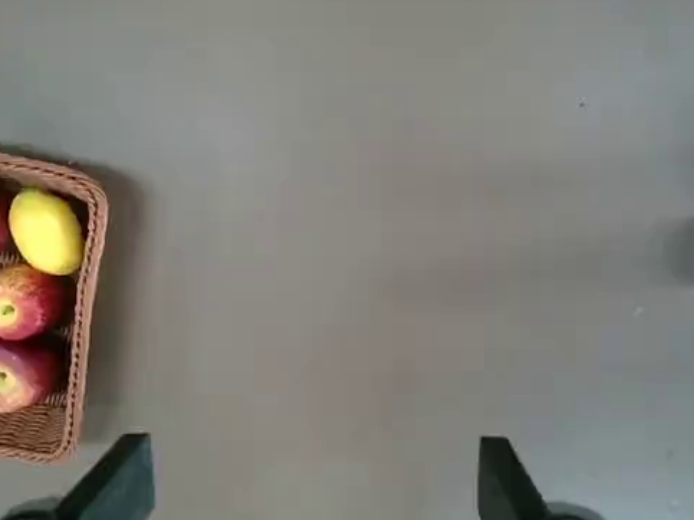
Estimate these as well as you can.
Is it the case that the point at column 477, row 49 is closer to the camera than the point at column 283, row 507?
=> yes
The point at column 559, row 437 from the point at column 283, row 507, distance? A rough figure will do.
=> roughly 32 cm
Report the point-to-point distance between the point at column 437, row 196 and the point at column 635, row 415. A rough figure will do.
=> Approximately 33 cm.
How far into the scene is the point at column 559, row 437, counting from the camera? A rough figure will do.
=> The depth is 61 cm.
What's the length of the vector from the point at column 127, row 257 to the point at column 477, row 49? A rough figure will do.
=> Estimated: 41 cm.
